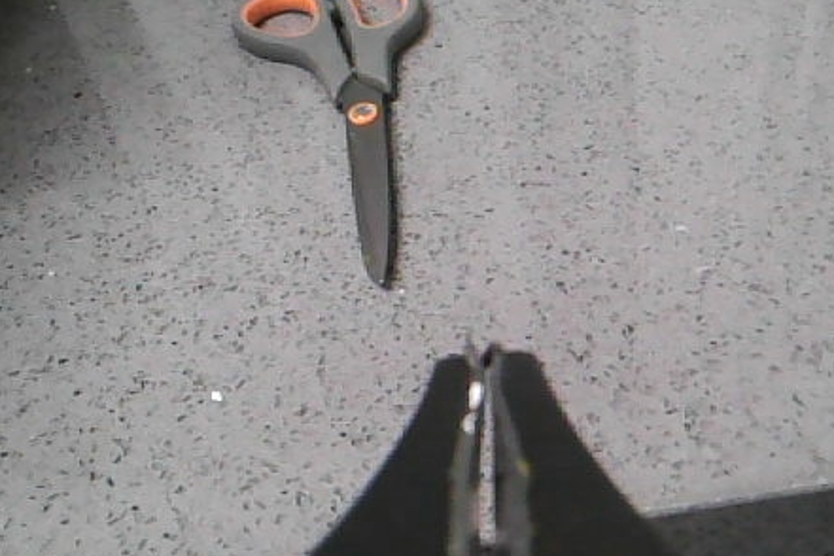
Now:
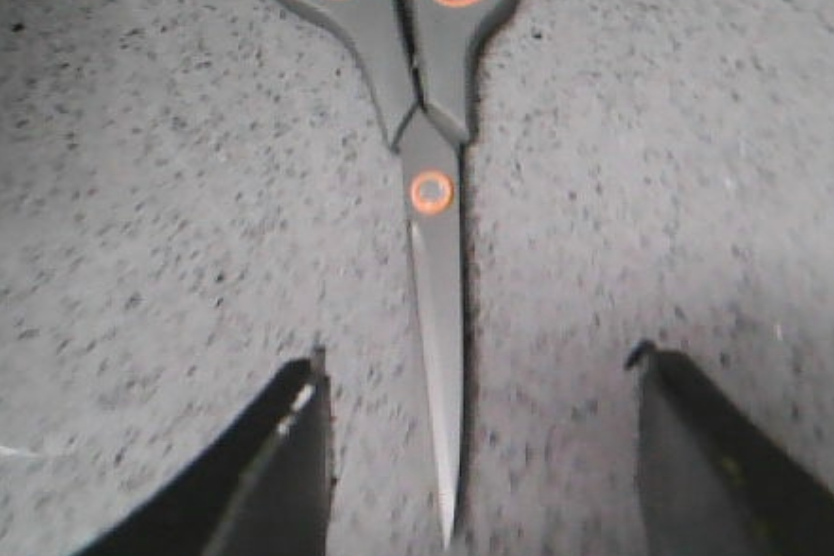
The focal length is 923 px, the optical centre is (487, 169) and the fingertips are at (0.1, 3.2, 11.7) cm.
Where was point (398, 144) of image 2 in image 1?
[340, 100]
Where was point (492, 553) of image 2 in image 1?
[419, 294]
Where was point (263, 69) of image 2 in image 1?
[248, 88]
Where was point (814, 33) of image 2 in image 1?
[630, 16]
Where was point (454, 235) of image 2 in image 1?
[381, 133]
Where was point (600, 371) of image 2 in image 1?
[493, 193]
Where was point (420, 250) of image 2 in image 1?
[357, 143]
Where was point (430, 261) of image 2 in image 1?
[364, 147]
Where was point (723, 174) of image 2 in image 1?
[574, 88]
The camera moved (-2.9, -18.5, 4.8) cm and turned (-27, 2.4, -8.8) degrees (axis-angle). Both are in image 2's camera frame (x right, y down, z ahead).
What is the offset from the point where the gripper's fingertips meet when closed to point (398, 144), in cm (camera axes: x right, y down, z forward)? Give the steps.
In image 1: (340, 100)
Lens distortion: small
Without the rotation = (340, 100) rotated by (27, -2.4, 8.8) degrees = (323, -424)
Parallax in y = -424 − 144 = -568 px
Pixels from centre = -424 − 169 = -593 px
Depth = (focal length × move down − pixels from centre × move ahead) ÷ parallax = (923 × (-18.5) − (-593) × 4.8) ÷ (-568) = (-17075.5 − (-2846.4)) ÷ (-568) = -14229.1 ÷ (-568) = 25.1 cm
Right of the camera = (x − centre x) × depth ÷ focal length = (398 − 487) × 25.1 ÷ 923 = -2.4 cm
Down from the camera = (y − centre y) × depth ÷ focal length = (144 − 169) × 25.1 ÷ 923 = -0.7 cm
From the fingertips = (right, down, depth) − fingertips = (-2.4, -0.7, 25.1) − (0.1, 3.2, 11.7) = (-2.5, -3.9, 13.4) cm
Between the fingers? no
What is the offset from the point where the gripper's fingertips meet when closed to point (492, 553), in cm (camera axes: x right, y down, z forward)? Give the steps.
In image 1: (419, 294)
Lens distortion: small
Without the rotation = (419, 294) rotated by (27, -2.4, 8.8) degrees = (391, -169)
Parallax in y = -169 − 553 = -722 px
Pixels from centre = -169 − 169 = -338 px
Depth = (focal length × move down − pixels from centre × move ahead) ÷ parallax = (923 × (-18.5) − (-338) × 4.8) ÷ (-722) = (-17075.5 − (-1622.4)) ÷ (-722) = -15453.1 ÷ (-722) = 21.4 cm
Right of the camera = (x − centre x) × depth ÷ focal length = (492 − 487) × 21.4 ÷ 923 = 0.1 cm
Down from the camera = (y − centre y) × depth ÷ focal length = (553 − 169) × 21.4 ÷ 923 = 8.9 cm
From the fingertips = (right, down, depth) − fingertips = (0.1, 8.9, 21.4) − (0.1, 3.2, 11.7) = (0.0, 5.7, 9.7) cm
Between the fingers? no
